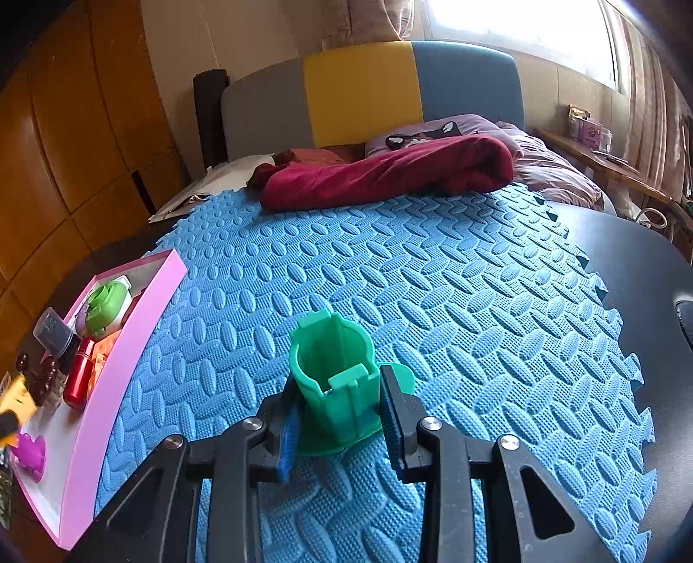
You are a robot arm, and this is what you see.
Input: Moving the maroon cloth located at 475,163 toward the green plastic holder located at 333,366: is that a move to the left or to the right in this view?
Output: Left.
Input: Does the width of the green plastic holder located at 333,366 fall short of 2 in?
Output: Yes.
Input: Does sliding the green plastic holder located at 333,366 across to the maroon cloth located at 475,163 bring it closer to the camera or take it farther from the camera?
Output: Farther.
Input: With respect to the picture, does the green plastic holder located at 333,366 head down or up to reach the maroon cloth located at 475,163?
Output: Up.
